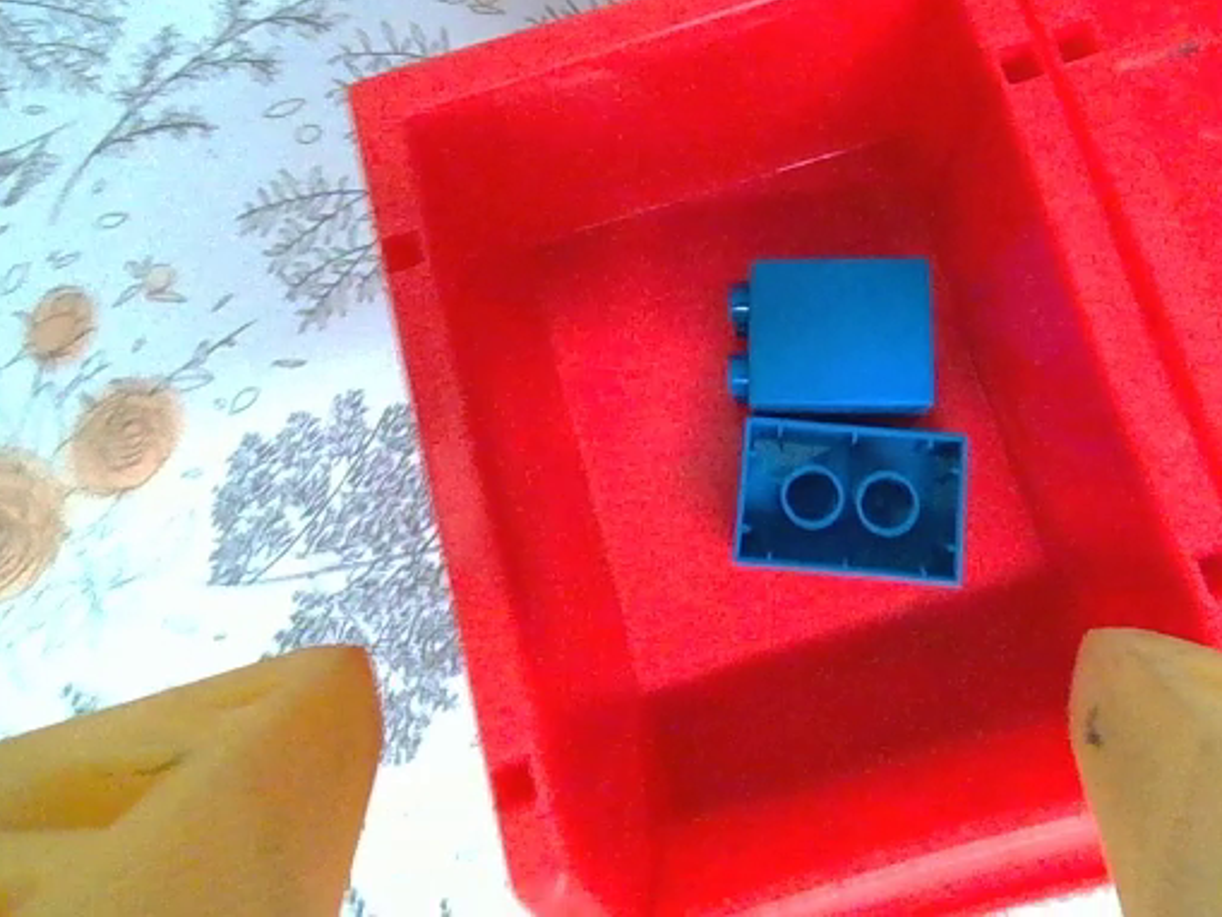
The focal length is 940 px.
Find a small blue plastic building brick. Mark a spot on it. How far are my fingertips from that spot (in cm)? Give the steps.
Where the fingertips would meet: pixel (724, 684), depth ≈ 9.4 cm
Small blue plastic building brick: pixel (839, 498), depth ≈ 20.1 cm
Ahead = object depth - fingertip depth = 20.1 - 9.4 = 10.7 cm
Right of the fingertips ≈ 2.7 cm
Down from the fingertips ≈ -0.1 cm
Distance = sqrt(ahead^2 + right^2 + down^2) = sqrt(10.7^2 + 2.7^2 + (-0.1)^2) = 11.0 cm
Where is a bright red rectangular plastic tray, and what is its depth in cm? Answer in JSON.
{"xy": [723, 738], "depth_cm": 21.2}
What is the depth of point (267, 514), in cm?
23.6
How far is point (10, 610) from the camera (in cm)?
23.7
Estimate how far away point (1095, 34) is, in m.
0.159
